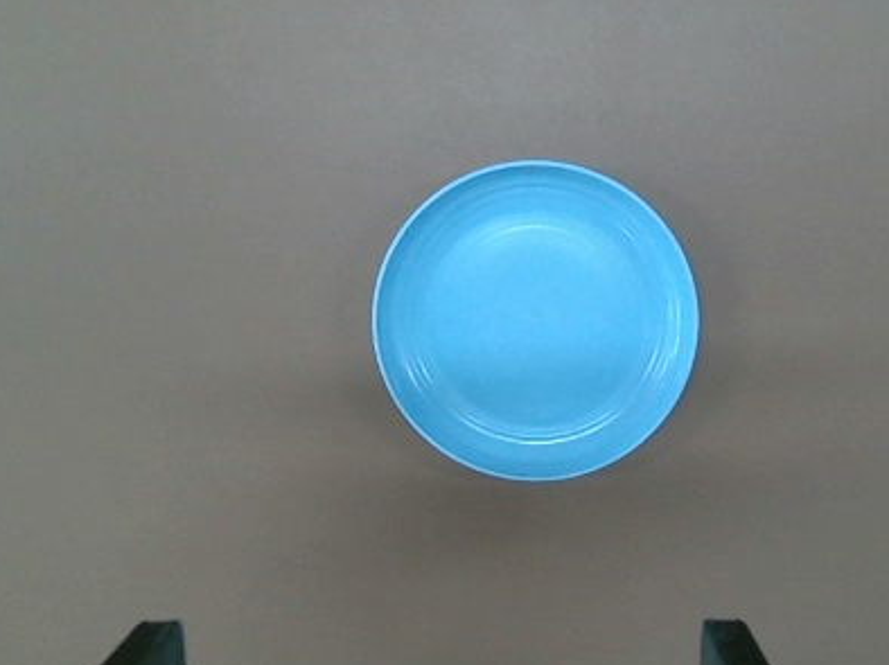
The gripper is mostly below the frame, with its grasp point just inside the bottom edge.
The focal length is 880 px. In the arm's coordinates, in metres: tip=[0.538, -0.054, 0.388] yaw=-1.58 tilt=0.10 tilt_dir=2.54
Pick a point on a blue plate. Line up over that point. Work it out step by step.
Blue plate: at (535, 309)
Going straight down, the gripper lands at: (520, 300)
Offset right in the image ≈ 0.010 m
Offset up in the image ≈ -0.006 m
Image right, in the arm's axes = (cos(yaw), sin(yaw)) = (cos(-1.58), sin(-1.58)) = (-0.009, -1.000)
Image up, in the arm's axes = (-sin(yaw), cos(yaw)) = (1.000, -0.009)
Move = offset right × image right + offset up × image up = 0.010 × (-0.009, -1.000) + (-0.006) × (1.000, -0.009) = (-0.006, -0.010) m
New position = tip + move = (0.538, -0.054) + (-0.006, -0.010) = (0.532, -0.064) m
Length of the move = √((-0.006)² + (-0.010)²) = 0.012 m
Lined up to begin with (within 0.02 m)? 0.012 < 0.02, so yes
